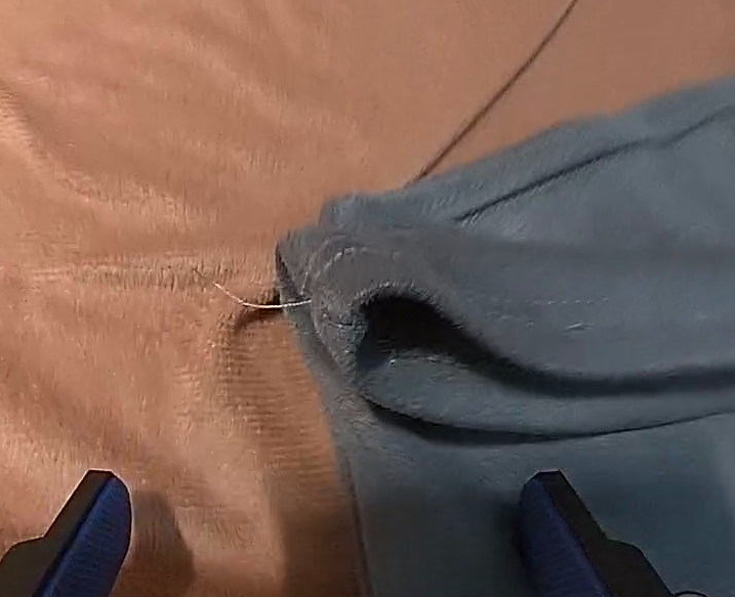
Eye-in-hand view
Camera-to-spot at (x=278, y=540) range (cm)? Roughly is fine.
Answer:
Around 13 cm.
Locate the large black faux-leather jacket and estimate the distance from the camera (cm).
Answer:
Not visible.
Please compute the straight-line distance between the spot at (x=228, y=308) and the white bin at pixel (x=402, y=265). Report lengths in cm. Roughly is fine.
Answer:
Not in the image.
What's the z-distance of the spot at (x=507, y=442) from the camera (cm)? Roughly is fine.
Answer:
Around 13 cm.
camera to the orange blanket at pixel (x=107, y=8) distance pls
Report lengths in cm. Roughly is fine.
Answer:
Around 18 cm.
